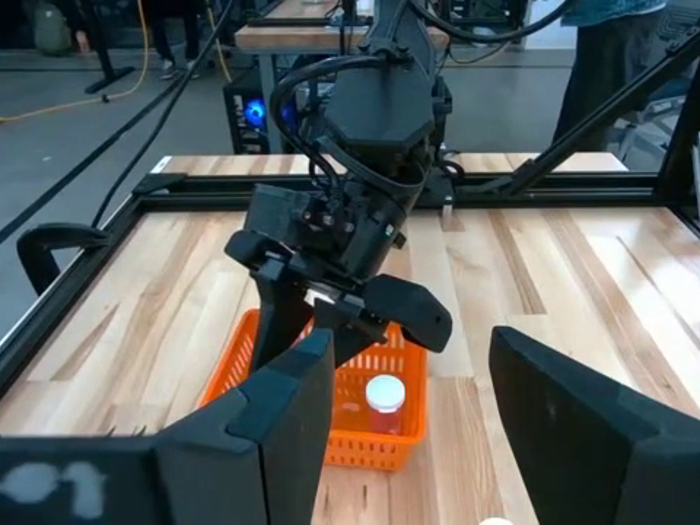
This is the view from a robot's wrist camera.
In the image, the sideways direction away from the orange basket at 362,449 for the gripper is right.
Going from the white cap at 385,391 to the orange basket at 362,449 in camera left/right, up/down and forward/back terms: 0.6 inches to the left, 1.5 inches down and 0.1 inches back.
